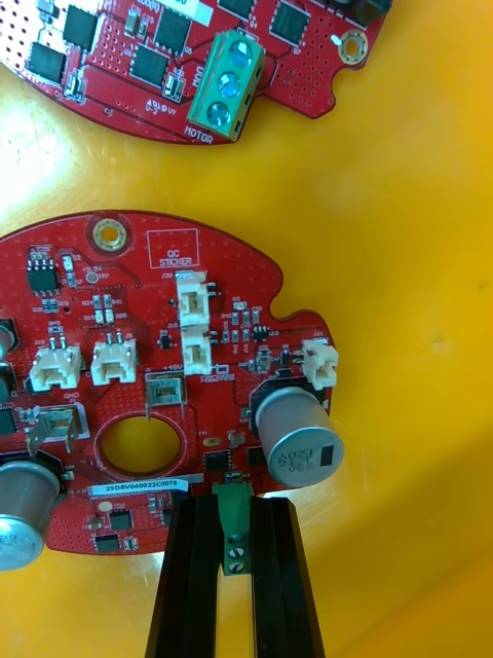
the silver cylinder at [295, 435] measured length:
2 centimetres
